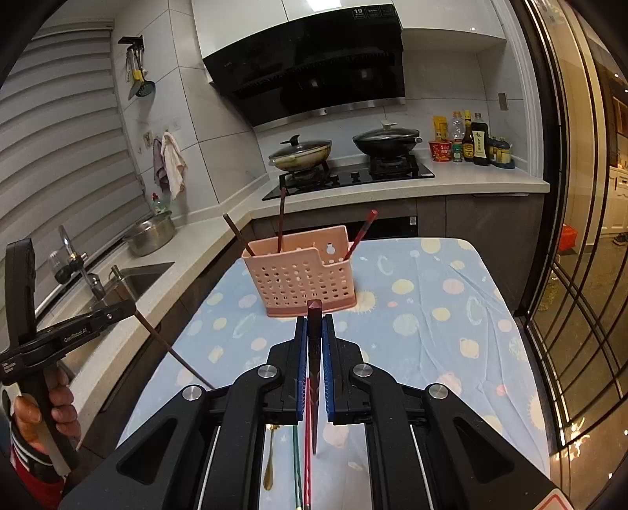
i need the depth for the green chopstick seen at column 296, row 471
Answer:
From the lens, the green chopstick seen at column 296, row 471 is about 22.1 centimeters away.
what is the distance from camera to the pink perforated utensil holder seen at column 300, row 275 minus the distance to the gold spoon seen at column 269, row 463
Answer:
The depth of the pink perforated utensil holder seen at column 300, row 275 exceeds that of the gold spoon seen at column 269, row 463 by 18.5 centimeters.
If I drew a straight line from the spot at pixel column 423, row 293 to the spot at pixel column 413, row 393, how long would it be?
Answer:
In the real scene, the spot at pixel column 423, row 293 and the spot at pixel column 413, row 393 are separated by 42.0 centimeters, point to point.
